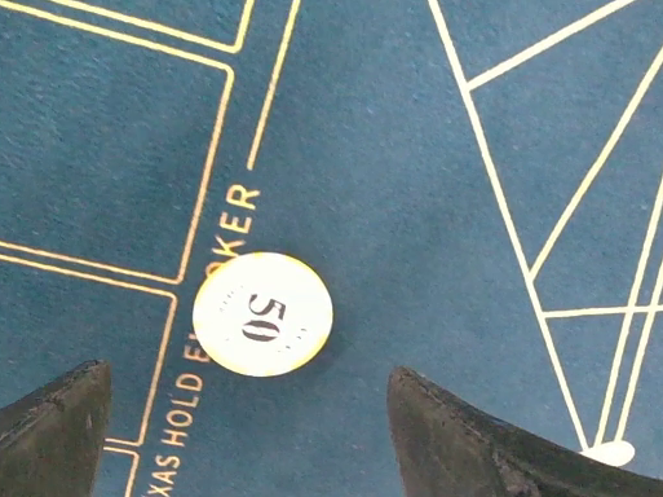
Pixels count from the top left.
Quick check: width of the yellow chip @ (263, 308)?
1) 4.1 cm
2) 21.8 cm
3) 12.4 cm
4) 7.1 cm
1)
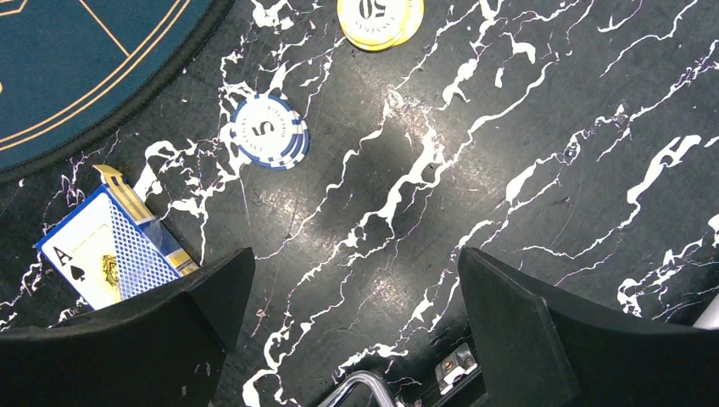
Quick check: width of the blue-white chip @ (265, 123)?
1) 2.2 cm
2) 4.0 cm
2)
